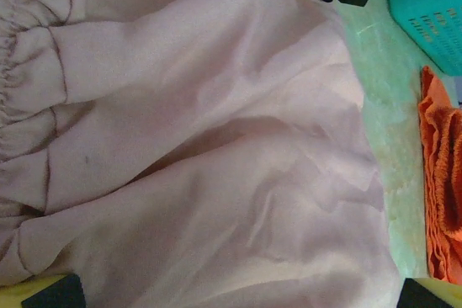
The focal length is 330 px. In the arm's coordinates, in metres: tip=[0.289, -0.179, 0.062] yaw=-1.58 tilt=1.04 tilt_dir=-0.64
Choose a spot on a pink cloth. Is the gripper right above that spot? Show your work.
Pink cloth: at (218, 178)
Where the gripper would land: (193, 270)
Gap right in the image ≈ 0.007 m
Gap up in the image ≈ 0.032 m
Image right, in the arm's axes = (cos(yaw), sin(yaw)) = (cos(-1.58), sin(-1.58)) = (-0.009, -1.000)
Image up, in the arm's axes = (-sin(yaw), cos(yaw)) = (1.000, -0.009)
Move = gap right × image right + gap up × image up = 0.007 × (-0.009, -1.000) + 0.032 × (1.000, -0.009) = (0.032, -0.007) m
Goal = tip + move = (0.289, -0.179) + (0.032, -0.007) = (0.321, -0.186) m
Distance to move = √(0.032² + (-0.007)²) = 0.033 m
Lined up (within 0.02 m)? 0.033 ≥ 0.02, so no
